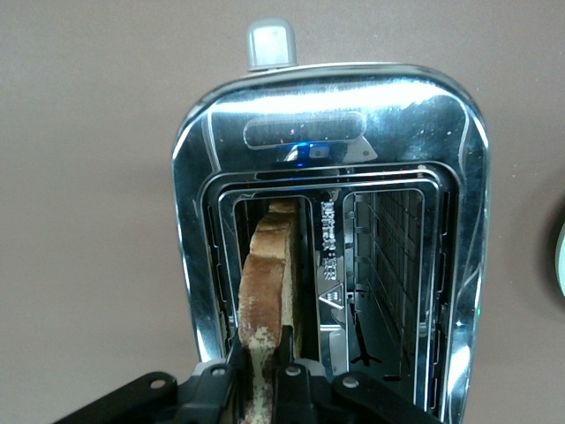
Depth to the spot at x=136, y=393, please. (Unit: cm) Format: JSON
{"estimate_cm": 10.5}
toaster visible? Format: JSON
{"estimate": true}
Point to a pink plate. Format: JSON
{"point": null}
